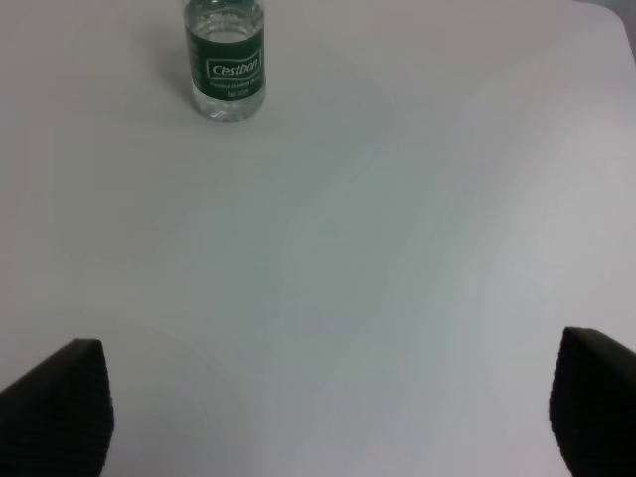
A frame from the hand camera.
1. depth check: the point at [435, 191] vs the point at [517, 356], which is farther
The point at [435, 191]
2. Which is the far one, the point at [561, 398] or the bottle near [227, 70]?
The bottle near [227, 70]
3. Checking: how far is the bottle near [227, 70] from the point at [553, 303]?
About 0.266 metres
4. Give me the direct distance from the point at [561, 398] to the point at [435, 191].
About 0.327 metres
5. Along the viewing direction, how far away is the point at [553, 303]?
About 0.383 metres
